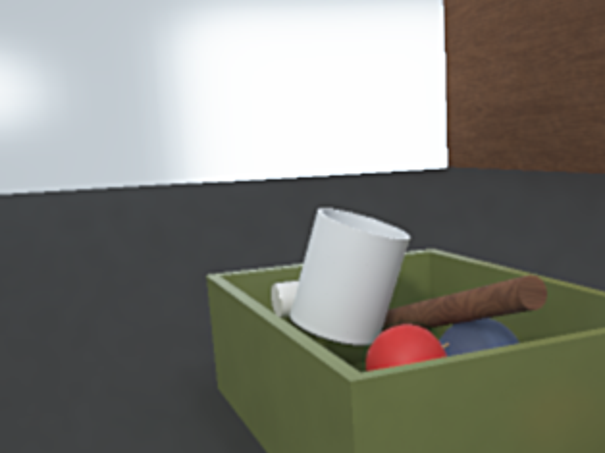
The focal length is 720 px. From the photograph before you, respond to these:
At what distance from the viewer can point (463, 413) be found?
0.411 m

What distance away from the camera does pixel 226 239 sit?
1957 millimetres

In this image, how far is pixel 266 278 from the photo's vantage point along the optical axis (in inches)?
29.66

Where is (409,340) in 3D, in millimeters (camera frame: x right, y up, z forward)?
(80, -85, 533)

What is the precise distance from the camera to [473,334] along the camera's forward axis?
0.562m

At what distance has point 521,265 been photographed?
1.342 m

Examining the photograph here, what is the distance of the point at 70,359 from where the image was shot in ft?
2.980

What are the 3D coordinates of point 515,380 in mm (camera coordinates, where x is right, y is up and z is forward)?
(129, -93, 421)

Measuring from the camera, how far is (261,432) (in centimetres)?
59.7

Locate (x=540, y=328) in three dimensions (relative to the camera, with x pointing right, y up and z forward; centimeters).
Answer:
(21.3, -9.0, 62.2)

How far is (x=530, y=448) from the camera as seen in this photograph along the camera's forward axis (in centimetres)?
43.0

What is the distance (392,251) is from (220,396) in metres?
0.251

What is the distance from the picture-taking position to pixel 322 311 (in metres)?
0.615
